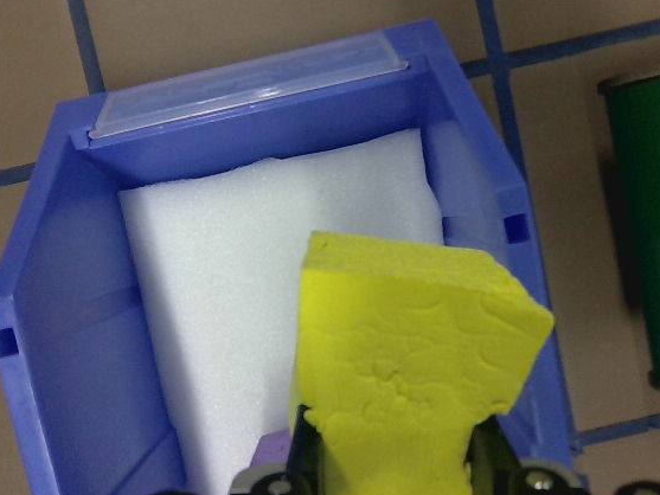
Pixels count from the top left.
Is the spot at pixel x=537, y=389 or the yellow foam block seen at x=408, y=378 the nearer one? The yellow foam block seen at x=408, y=378.
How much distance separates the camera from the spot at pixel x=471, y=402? 13.5 cm.
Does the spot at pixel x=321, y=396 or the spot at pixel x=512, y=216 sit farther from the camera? The spot at pixel x=512, y=216.
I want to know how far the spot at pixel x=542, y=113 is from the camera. 32.6 cm.
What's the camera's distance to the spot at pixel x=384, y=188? 30.6 cm.
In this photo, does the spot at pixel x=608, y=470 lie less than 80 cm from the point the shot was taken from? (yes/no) Yes.
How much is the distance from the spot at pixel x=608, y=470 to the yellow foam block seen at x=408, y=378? 28.4 cm.
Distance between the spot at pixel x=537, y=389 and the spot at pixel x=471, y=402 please 8.2 cm.
